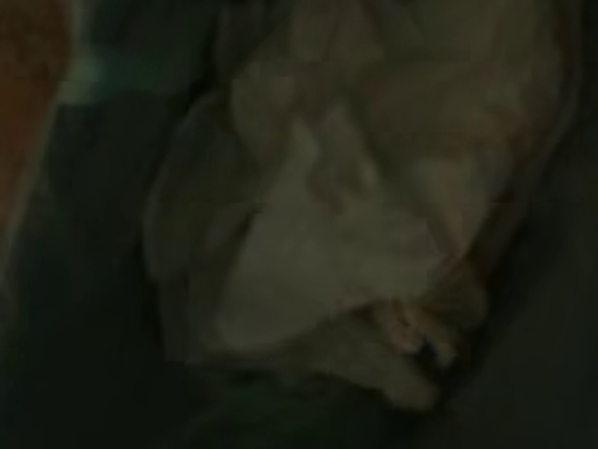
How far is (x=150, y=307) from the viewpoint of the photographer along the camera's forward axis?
29.91 inches

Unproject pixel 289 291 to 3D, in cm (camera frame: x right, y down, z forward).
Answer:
(-0.5, 3.7, 72.6)

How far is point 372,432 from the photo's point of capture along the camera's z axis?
28.65 inches

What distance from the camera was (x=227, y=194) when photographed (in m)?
0.712

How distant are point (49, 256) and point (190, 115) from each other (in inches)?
7.94

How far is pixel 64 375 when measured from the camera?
0.600m

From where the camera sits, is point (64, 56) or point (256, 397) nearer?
point (256, 397)

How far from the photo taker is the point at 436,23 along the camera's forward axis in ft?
2.243

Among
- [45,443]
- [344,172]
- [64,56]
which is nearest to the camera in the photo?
[45,443]

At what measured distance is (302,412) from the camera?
734mm

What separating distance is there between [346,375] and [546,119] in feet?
0.589

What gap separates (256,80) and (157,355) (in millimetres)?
175

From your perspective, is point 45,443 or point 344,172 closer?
point 45,443

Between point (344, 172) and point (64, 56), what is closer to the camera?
point (344, 172)

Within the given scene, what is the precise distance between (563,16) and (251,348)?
0.836 feet

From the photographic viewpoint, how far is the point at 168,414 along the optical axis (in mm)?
667

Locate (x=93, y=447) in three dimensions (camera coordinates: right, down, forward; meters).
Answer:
(-0.093, 0.101, 0.606)

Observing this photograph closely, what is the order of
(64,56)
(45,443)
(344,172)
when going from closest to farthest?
(45,443)
(344,172)
(64,56)

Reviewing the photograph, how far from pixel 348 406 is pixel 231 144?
0.529 ft

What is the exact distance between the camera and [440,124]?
683 millimetres

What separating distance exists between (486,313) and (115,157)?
0.236 meters

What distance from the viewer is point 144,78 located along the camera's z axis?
562 mm

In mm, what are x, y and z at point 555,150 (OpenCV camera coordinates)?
(137, -39, 700)
